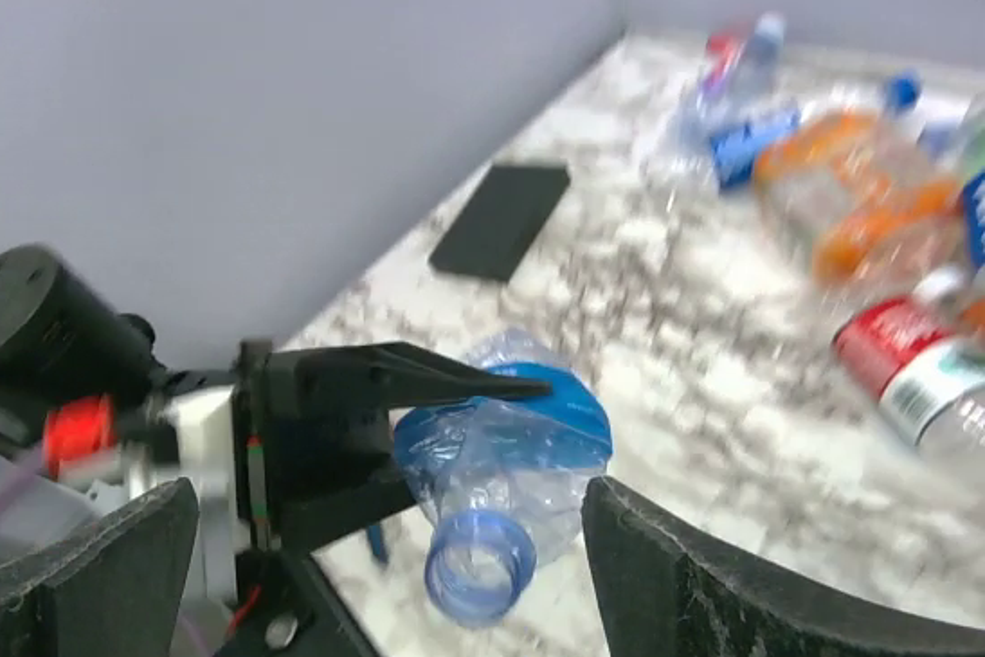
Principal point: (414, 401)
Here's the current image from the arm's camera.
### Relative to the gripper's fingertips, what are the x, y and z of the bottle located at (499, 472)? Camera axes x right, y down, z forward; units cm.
3.6, 0.6, 10.4

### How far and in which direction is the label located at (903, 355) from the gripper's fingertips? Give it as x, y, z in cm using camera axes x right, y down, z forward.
32.4, -4.9, 30.5

